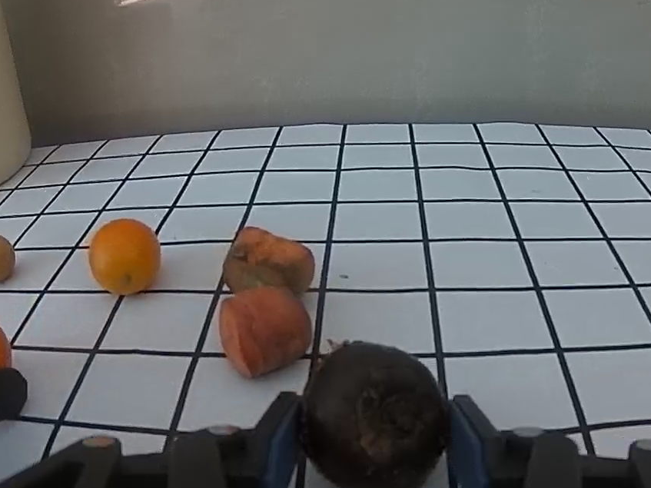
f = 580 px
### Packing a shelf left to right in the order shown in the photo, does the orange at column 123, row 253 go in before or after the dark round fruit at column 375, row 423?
Before

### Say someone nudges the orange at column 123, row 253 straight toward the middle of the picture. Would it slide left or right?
Right

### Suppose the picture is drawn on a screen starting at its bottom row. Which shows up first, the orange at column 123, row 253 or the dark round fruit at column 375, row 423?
The dark round fruit

